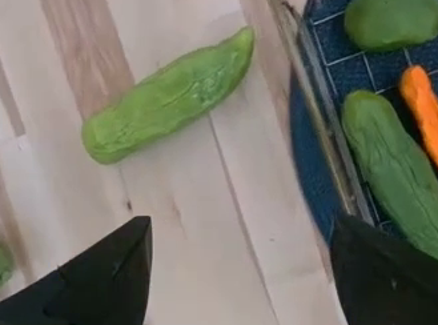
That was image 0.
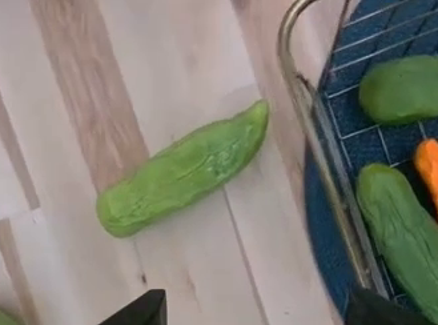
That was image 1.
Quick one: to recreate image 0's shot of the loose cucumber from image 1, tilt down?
Yes
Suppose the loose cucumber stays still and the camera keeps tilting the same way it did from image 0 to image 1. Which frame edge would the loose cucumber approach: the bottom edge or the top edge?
The bottom edge
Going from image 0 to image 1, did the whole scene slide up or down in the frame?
Down
